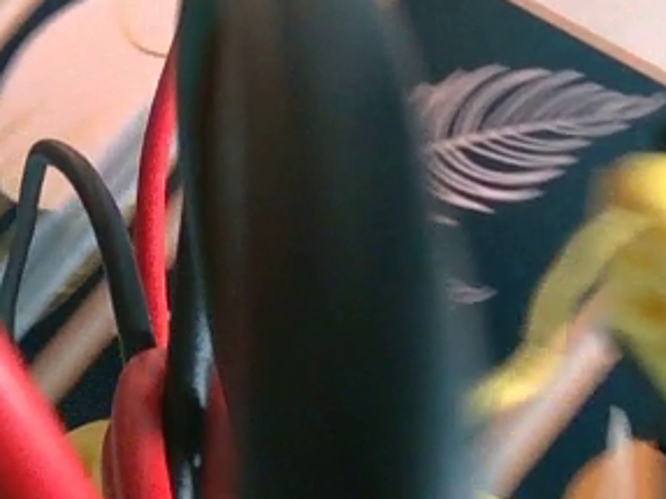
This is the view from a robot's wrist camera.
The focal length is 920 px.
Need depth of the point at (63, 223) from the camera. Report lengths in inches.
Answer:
Around 35.0 inches
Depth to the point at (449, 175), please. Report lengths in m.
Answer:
Around 0.847 meters
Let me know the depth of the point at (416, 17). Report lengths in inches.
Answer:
Around 35.0 inches
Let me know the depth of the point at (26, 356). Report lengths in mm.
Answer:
Around 891 millimeters
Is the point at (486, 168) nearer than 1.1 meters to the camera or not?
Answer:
Yes
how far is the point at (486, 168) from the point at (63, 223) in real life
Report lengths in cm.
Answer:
Around 40.5 centimeters
